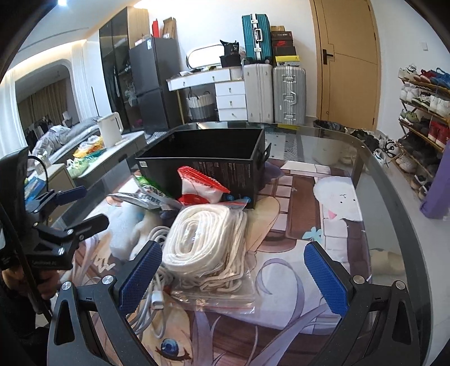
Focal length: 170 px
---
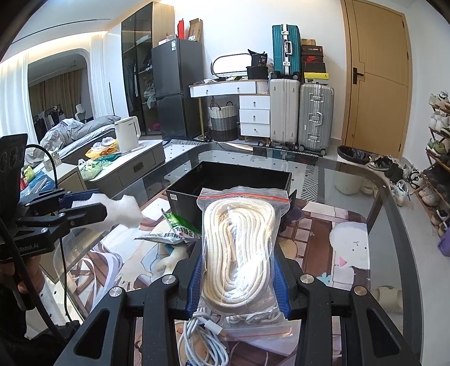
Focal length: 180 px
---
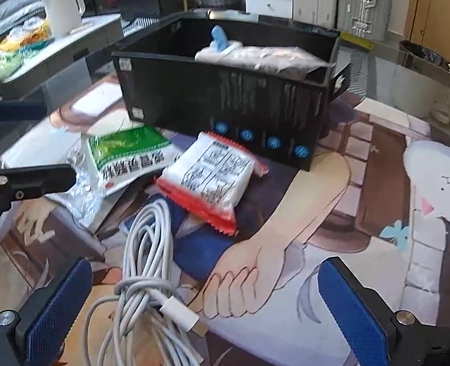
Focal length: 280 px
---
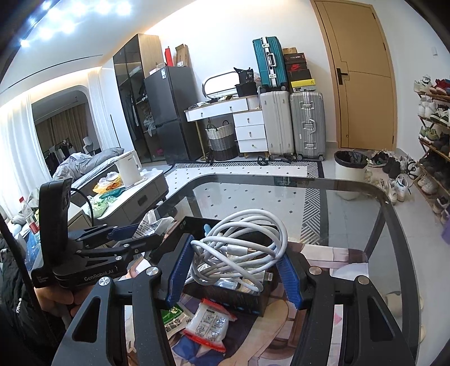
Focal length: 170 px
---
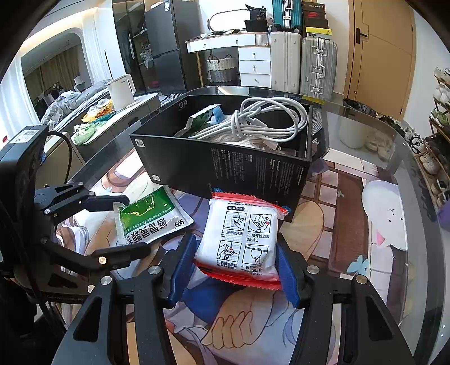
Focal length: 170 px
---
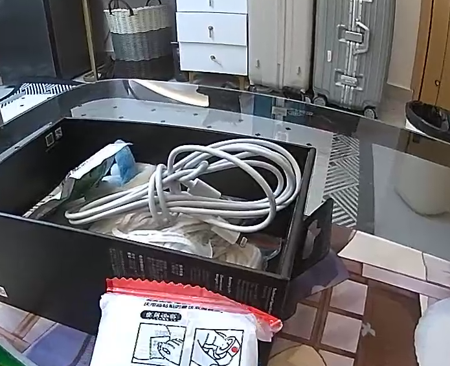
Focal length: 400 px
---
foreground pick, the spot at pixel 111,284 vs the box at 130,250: The spot at pixel 111,284
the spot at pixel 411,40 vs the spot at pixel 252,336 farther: The spot at pixel 411,40
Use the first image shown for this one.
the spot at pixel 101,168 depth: 29.6 in
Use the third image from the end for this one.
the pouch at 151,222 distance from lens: 8.6 in
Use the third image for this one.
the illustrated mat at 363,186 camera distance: 7.7 in
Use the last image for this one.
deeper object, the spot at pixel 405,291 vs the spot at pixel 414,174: The spot at pixel 414,174
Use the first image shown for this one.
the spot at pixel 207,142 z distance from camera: 11.9 in
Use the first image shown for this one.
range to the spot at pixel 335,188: 9.6 in
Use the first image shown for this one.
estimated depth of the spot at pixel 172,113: 82.2 in
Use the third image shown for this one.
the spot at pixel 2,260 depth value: 6.0 in
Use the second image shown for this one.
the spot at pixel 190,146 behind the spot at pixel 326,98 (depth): 28.7 in
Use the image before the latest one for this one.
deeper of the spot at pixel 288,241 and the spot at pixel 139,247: The spot at pixel 288,241
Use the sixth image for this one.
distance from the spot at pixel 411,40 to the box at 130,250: 92.3 in
